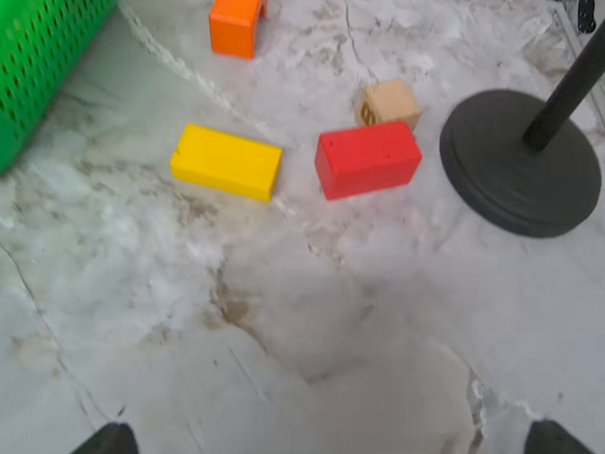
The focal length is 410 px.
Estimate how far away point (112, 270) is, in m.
0.213
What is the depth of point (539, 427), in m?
0.092
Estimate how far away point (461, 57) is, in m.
0.342
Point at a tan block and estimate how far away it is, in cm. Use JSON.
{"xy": [388, 102], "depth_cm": 26.2}
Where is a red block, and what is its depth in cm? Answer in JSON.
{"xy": [368, 158], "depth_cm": 23.9}
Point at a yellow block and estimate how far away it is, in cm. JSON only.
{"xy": [221, 161], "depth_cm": 23.9}
